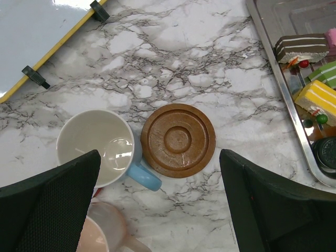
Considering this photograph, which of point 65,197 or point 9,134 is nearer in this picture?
point 65,197

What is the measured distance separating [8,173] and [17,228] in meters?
0.315

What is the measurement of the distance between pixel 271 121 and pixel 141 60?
0.226 m

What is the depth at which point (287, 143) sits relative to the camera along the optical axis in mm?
301

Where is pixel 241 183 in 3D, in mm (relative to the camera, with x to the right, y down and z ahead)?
(37, 29, 107)

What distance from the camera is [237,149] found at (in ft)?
0.992

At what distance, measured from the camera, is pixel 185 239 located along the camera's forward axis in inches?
11.08

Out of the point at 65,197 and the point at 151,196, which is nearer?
the point at 65,197

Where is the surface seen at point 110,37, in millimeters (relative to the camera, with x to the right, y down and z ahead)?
(-101, -158, 351)

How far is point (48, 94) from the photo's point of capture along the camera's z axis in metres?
0.335

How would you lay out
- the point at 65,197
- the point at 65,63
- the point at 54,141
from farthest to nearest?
the point at 65,63, the point at 54,141, the point at 65,197

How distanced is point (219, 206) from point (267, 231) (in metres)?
0.222

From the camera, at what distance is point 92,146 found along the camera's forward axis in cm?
27.4

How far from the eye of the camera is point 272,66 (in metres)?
0.314

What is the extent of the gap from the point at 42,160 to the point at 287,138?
371 millimetres

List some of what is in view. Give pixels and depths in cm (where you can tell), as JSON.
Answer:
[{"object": "pink cup", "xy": [102, 234], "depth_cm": 20.4}, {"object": "blue cup", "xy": [97, 147]}]

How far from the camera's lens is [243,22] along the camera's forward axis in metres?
0.345

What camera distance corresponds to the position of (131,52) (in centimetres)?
34.3
